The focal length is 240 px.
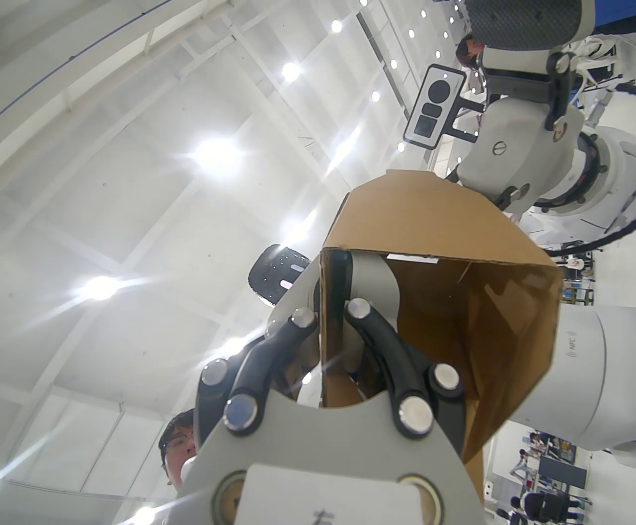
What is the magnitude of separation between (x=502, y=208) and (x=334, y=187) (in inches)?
181.11

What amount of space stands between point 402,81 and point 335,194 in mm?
2968

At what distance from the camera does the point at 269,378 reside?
69 millimetres

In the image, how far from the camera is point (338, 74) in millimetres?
4292

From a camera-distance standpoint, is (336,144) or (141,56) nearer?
(141,56)

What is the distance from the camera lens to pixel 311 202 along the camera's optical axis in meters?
4.37

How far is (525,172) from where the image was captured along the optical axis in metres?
0.14

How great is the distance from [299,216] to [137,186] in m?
2.46

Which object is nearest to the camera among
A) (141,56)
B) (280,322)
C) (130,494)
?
(280,322)

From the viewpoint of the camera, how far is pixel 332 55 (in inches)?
164.39

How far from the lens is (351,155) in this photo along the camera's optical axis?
4.68 meters

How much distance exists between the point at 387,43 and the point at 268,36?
2585mm

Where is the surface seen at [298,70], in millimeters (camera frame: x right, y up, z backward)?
(-465, 3119, -3928)

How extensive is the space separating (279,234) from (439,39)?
576.2 cm

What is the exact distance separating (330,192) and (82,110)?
3.73 metres

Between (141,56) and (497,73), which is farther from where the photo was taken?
(141,56)

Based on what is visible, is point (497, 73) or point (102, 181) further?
point (102, 181)

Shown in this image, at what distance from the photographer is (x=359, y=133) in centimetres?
471.2

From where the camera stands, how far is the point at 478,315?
14.9 cm

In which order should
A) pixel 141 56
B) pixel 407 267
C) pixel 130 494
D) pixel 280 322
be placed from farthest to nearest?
pixel 130 494, pixel 141 56, pixel 407 267, pixel 280 322

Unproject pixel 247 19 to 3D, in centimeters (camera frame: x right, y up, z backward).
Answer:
(-123.8, 363.5, -343.9)

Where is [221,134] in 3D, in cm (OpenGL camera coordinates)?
(-160.3, 182.5, -355.8)

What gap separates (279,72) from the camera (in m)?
3.81
